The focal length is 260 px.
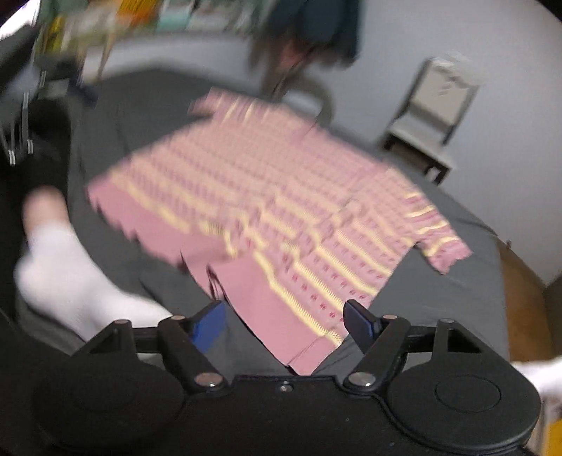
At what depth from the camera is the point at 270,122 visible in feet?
1.97

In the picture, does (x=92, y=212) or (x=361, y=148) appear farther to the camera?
(x=361, y=148)

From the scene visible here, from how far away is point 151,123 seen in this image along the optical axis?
50.1cm

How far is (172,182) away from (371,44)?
5.483ft

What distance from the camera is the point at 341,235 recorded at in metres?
0.42

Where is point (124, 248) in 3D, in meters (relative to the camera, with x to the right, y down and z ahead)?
(-0.216, 0.003, 0.302)

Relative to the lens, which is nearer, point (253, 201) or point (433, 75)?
point (253, 201)

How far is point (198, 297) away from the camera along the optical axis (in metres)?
0.29

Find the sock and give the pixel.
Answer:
[70, 276]

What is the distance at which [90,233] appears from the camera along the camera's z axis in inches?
11.60

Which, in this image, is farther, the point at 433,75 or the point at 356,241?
the point at 433,75

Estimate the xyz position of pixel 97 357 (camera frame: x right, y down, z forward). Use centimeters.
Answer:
(-5.5, 3.3, 5.6)

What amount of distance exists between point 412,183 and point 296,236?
16.56 inches

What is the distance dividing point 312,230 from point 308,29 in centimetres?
131.5

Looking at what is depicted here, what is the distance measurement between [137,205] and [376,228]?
40.3cm

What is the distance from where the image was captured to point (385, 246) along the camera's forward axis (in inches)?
16.82

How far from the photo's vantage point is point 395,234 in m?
0.45

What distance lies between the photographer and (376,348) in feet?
0.23
